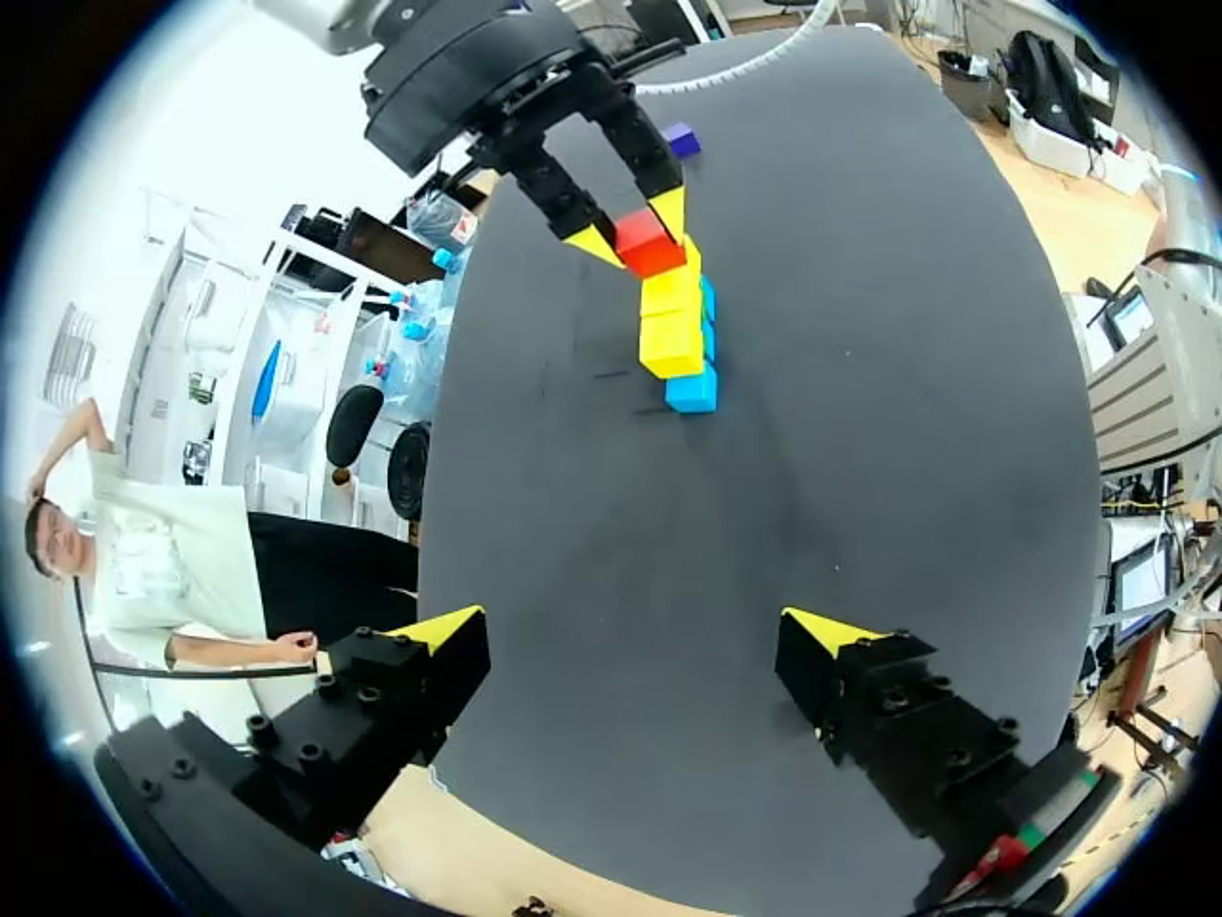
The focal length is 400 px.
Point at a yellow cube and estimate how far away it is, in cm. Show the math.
Position in the image: (673, 342)
Endpoints: (668, 311), (673, 378)
Apparent span = sqrt((673 - 668)**2 + (378 - 311)**2) = 67 px
Real span ~ 4.1 cm
Distance = focal length * real span / apparent span = 400 * 4.1 / 67 = 24.5 cm
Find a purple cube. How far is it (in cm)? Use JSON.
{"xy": [680, 138], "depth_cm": 32.3}
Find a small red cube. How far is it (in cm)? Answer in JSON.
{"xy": [646, 247], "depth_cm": 19.6}
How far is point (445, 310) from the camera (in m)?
1.159
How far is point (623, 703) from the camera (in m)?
0.294
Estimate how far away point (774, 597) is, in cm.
25.7
